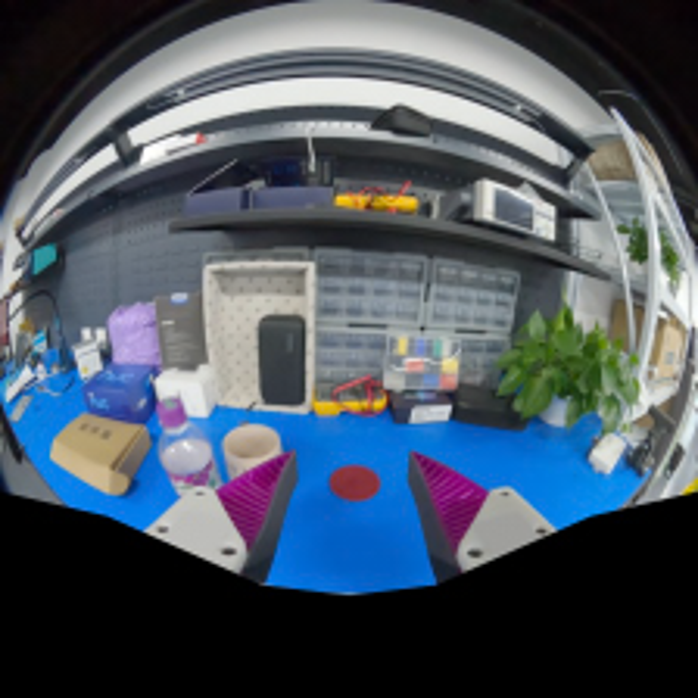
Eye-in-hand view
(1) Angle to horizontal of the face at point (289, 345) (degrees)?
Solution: 89
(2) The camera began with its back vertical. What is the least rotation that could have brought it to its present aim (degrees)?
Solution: 20
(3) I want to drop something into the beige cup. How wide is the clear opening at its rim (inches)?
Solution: 3.4
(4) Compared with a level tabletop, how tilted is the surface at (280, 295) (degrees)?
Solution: 89
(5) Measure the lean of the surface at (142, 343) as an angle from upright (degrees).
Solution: 9
